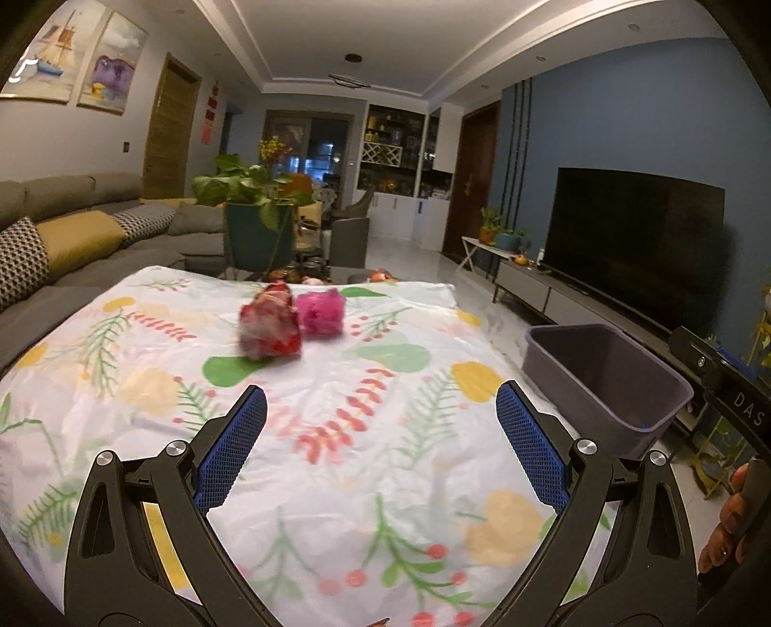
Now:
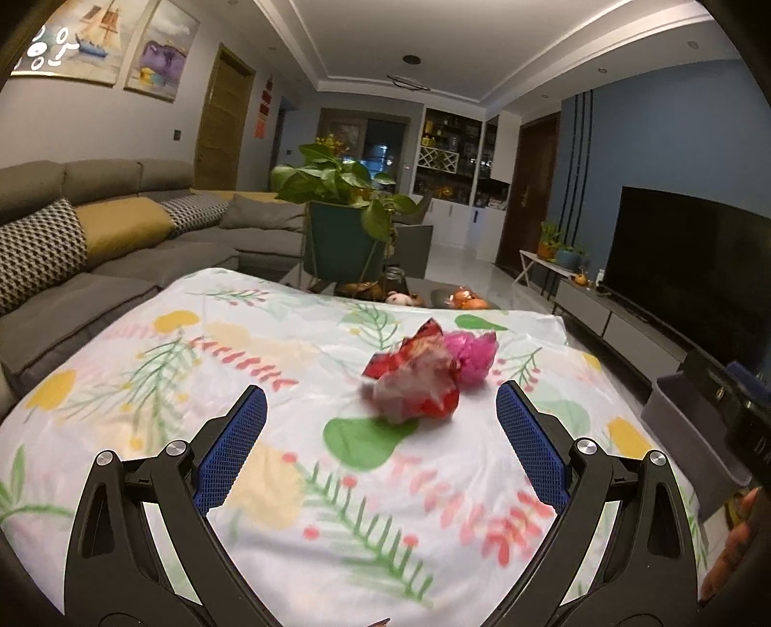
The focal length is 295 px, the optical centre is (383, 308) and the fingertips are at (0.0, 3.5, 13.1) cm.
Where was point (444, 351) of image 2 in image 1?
[283, 301]
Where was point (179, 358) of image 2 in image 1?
[118, 325]
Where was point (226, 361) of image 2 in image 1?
[149, 325]
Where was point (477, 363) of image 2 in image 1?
[325, 315]
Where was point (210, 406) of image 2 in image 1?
[133, 351]
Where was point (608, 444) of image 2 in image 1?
[444, 379]
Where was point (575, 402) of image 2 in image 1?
[419, 346]
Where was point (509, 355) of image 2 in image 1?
[373, 313]
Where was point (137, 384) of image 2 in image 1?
[88, 343]
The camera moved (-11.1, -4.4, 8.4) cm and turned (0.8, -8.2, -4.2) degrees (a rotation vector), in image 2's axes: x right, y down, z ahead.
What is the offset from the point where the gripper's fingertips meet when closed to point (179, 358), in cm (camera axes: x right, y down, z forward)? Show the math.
Match in image 1: (118, 325)
Lens distortion: too large to triangulate
Estimated depth ≈ 22.6 cm
Right of the camera ≈ -19.3 cm
Down from the camera ≈ 4.7 cm
Offset = (right, down, depth) - fingertips = (-19.3, 4.7, 22.6) - (0.0, 3.5, 13.1) = (-19.3, 1.2, 9.5) cm
Between the fingers? no
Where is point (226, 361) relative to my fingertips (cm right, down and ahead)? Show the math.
Match in image 1: (149, 325)
Lens distortion: too large to triangulate
Estimated depth ≈ 24.9 cm
Right of the camera ≈ -15.0 cm
Down from the camera ≈ 5.0 cm
Offset = (right, down, depth) - fingertips = (-15.0, 5.0, 24.9) - (0.0, 3.5, 13.1) = (-15.0, 1.5, 11.8) cm
Between the fingers? no
